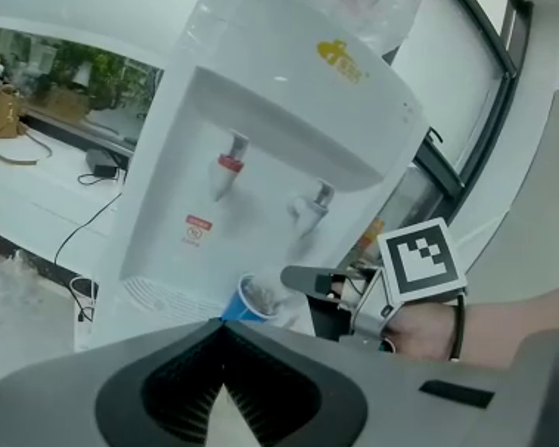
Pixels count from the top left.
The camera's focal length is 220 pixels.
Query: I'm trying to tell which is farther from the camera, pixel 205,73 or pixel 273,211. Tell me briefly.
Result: Pixel 273,211, I'd say.
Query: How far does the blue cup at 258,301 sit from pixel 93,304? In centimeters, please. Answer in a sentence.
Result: It's about 60.4cm.
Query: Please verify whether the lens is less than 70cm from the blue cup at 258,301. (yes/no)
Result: yes
